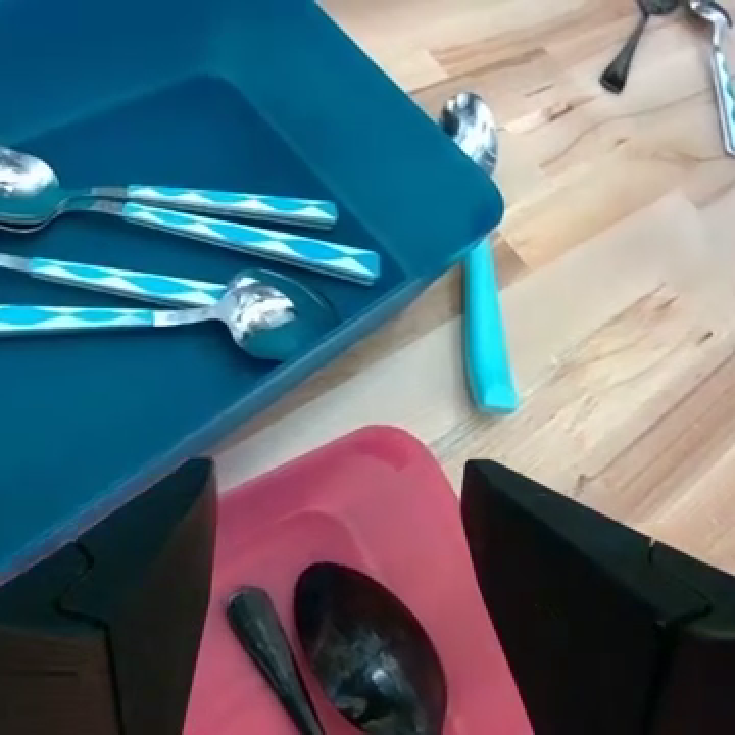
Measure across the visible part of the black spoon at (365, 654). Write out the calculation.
Real size: about 4.2 cm
Edge pixels: (318, 680), (419, 626)
Apparent size = sqrt((419 - 318)^2 + (680 - 626)^2) = 115 px
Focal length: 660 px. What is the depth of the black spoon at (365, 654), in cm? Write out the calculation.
Depth = focal length * real size / apparent size = 660 * 4.2 / 115 = 24.1 cm
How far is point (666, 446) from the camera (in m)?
0.33
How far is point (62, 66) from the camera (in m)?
0.30
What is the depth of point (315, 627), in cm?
24.2
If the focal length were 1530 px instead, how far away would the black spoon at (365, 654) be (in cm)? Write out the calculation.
Depth = focal length * real size / apparent size = 1530 * 4.2 / 115 = 55.9 cm
